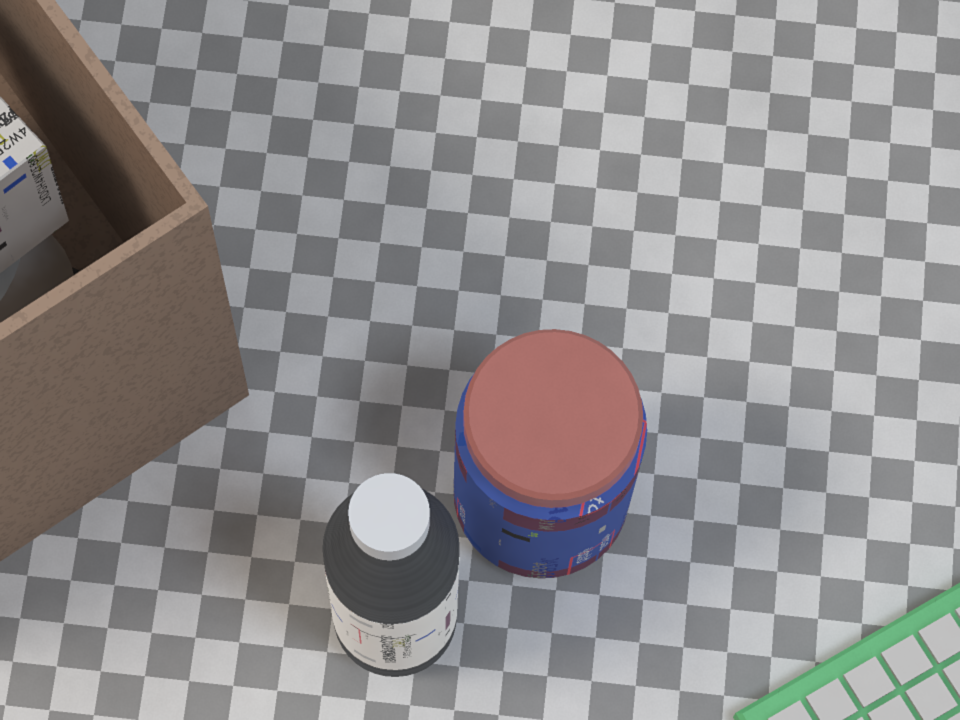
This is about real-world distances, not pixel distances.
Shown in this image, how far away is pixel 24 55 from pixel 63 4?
130mm

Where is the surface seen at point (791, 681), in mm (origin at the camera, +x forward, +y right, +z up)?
(1071, 132, -137)

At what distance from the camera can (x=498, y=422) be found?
0.99m

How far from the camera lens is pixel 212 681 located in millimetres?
1079

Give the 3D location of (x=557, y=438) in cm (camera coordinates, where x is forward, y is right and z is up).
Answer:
(99.0, 3.0, -3.1)

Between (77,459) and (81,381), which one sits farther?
(77,459)

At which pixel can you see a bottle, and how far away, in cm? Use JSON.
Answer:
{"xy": [392, 575], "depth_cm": 95.2}

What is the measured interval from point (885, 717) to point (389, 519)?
10.25 inches

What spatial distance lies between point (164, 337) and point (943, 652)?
1.171 feet

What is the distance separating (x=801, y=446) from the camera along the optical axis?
3.669ft

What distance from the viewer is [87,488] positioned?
1.09 m

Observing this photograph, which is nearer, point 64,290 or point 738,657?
point 64,290

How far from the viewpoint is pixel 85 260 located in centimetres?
113.7

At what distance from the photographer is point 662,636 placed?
3.573ft

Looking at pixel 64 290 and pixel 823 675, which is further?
pixel 823 675

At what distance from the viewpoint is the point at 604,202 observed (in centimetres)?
115.5

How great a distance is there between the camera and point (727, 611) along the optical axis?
1093 millimetres

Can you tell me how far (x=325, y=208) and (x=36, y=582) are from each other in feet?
0.70
